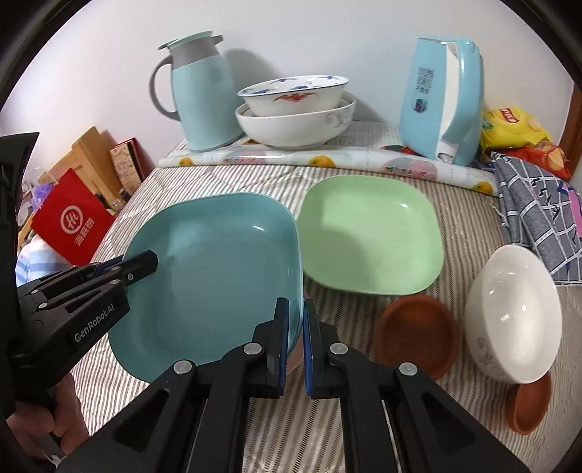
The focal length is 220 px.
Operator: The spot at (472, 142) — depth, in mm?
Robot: about 232mm
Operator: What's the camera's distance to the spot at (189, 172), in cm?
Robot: about 35.6cm
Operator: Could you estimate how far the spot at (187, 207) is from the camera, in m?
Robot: about 0.179m
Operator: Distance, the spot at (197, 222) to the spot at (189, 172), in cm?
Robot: about 22.9cm
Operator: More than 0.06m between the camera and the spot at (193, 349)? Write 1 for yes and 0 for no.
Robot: 1
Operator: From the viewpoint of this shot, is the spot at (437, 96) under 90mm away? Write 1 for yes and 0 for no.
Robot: 0
